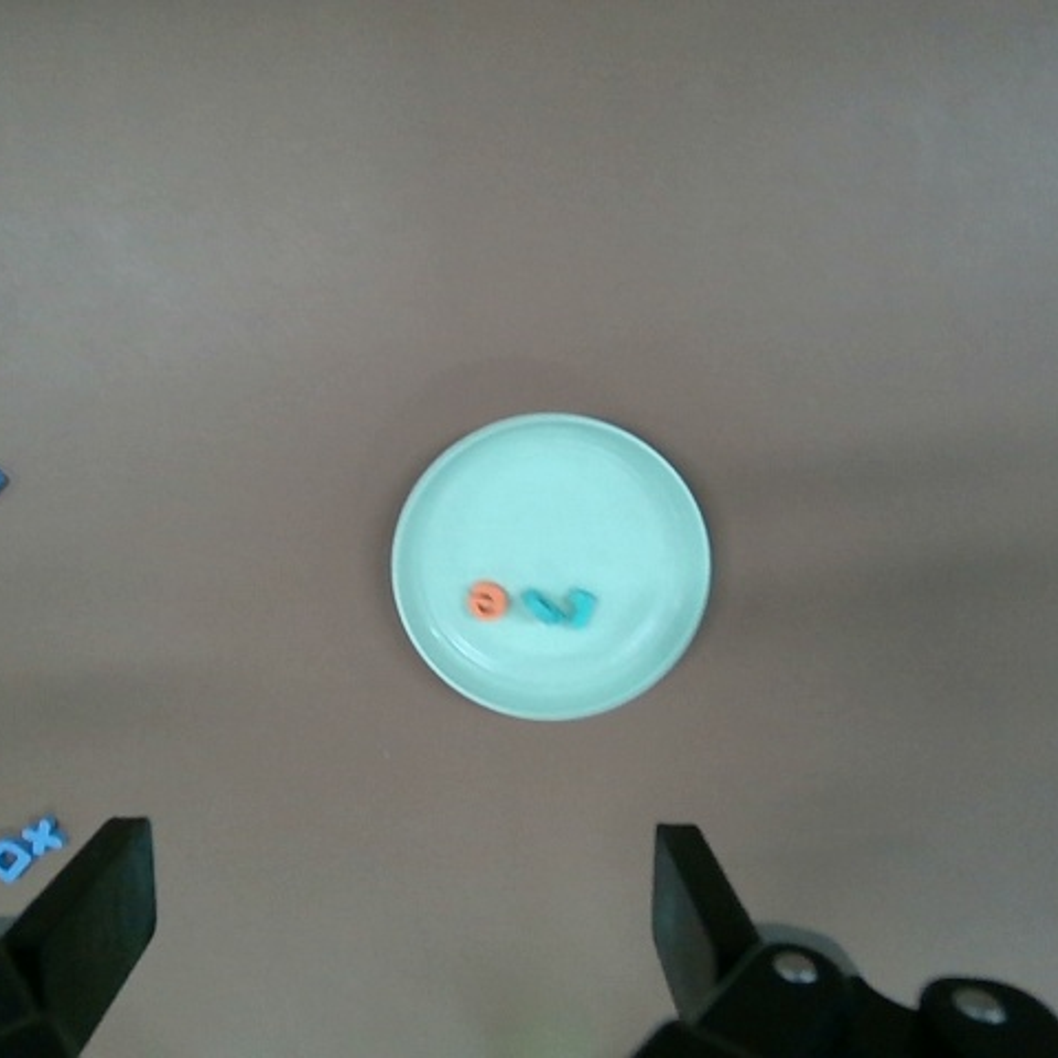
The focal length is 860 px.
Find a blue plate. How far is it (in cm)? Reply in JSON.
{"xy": [554, 505], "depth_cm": 54.5}
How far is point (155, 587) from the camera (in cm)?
57.9
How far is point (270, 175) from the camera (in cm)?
51.3
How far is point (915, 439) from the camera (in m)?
0.527
